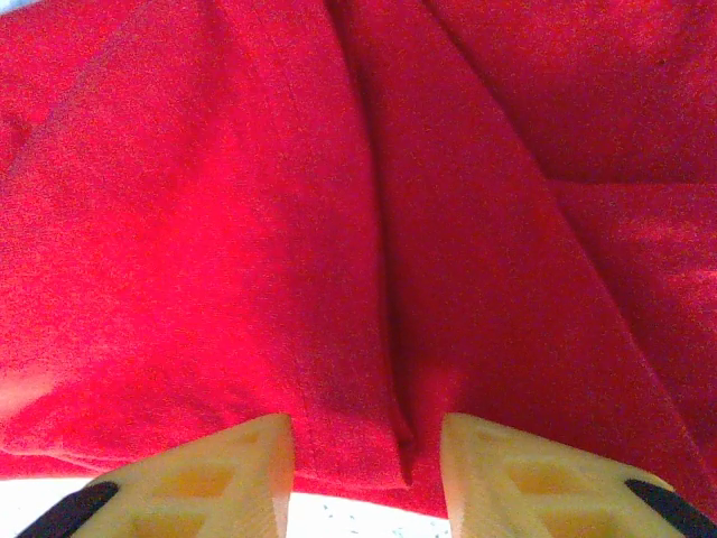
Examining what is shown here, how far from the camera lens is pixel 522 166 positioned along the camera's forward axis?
8.6 cm

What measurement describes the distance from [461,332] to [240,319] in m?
0.05

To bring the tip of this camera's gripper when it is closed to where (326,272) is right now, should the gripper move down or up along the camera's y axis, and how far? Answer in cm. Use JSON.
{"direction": "up", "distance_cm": 3.5}

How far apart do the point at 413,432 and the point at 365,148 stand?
0.06m

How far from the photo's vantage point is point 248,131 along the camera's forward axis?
98mm

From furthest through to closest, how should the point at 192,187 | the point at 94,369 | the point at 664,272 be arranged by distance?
the point at 94,369
the point at 192,187
the point at 664,272

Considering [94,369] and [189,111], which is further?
[94,369]

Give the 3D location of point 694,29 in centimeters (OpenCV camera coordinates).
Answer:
(5.8, -4.2, 7.6)

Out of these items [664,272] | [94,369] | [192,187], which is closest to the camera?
[664,272]

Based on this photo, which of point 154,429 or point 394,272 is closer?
point 394,272

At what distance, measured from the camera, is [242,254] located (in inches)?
4.15

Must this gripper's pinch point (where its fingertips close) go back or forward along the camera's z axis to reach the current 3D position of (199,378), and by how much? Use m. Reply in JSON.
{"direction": "forward", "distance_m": 0.023}

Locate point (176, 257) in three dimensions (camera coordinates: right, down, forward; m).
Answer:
(-0.046, -0.004, 0.110)

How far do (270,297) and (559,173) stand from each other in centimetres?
6.8

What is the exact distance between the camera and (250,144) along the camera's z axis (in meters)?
0.10

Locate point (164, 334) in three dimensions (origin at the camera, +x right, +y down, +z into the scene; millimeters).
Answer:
(-52, 16, 116)

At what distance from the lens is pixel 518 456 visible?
0.233 feet

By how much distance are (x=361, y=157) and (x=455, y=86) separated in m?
0.02

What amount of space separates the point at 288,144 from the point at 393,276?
0.121 feet

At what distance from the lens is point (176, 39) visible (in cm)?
9.3

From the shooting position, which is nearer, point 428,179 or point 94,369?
point 428,179

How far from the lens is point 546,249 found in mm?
87

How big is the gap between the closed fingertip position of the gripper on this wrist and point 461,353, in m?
0.03

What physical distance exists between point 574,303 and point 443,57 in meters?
0.06

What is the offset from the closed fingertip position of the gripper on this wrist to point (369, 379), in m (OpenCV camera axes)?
(0.001, -0.011, 0.005)

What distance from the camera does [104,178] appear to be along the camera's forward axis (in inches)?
4.12

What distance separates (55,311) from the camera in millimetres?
118
